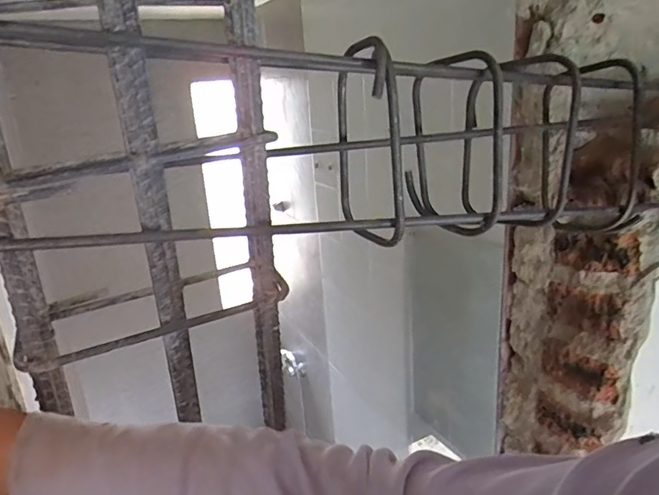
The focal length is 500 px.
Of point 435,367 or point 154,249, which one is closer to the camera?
point 154,249

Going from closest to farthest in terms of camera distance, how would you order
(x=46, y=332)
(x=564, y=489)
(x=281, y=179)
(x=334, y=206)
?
(x=564, y=489)
(x=46, y=332)
(x=334, y=206)
(x=281, y=179)

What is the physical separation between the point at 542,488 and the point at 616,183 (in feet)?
1.308

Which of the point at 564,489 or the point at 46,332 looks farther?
the point at 46,332

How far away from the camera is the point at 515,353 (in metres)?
0.702

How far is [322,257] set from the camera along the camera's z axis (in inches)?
75.61

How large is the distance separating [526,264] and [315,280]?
1396mm

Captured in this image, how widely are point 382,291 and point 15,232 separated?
4.824 ft

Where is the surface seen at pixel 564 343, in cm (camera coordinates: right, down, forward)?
(29.5, 12.1, 62.8)

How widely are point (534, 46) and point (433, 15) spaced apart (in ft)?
1.935

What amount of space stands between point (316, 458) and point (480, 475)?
0.096 meters

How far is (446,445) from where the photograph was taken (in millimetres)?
2691

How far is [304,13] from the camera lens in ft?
5.405

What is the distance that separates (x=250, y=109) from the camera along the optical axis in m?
0.343

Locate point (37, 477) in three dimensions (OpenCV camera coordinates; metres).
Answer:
(-0.168, 0.132, 0.288)

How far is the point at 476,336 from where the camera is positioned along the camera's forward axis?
138.8 centimetres

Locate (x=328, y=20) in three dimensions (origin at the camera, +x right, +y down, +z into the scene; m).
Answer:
(-0.003, -0.709, 1.561)

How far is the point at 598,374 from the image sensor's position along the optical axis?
596 mm

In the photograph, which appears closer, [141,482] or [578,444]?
[141,482]

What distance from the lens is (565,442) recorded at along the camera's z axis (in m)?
0.653

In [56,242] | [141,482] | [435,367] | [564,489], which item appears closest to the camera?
[564,489]

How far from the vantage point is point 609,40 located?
0.534m

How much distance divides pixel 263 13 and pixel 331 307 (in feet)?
3.695
